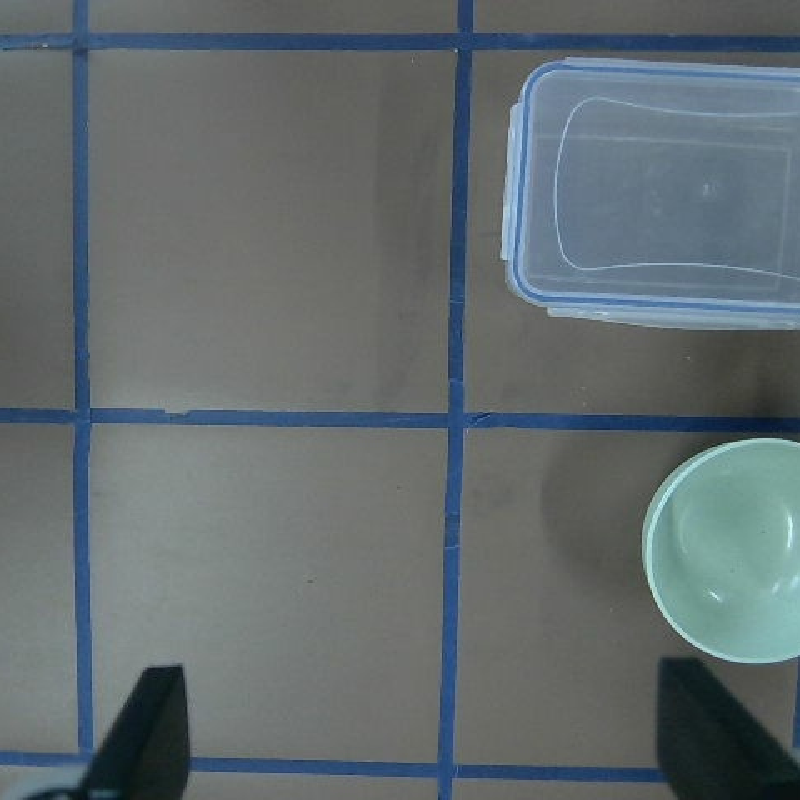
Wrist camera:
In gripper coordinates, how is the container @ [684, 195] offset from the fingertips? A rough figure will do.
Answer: Right 17 cm, then up 14 cm, then forward 28 cm.
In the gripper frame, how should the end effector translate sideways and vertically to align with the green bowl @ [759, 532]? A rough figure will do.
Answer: Right 25 cm, then down 7 cm.
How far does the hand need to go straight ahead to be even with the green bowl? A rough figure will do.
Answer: 34 cm.
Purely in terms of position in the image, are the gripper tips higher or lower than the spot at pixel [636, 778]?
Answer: Higher.
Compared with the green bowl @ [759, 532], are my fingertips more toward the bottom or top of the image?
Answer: Bottom.
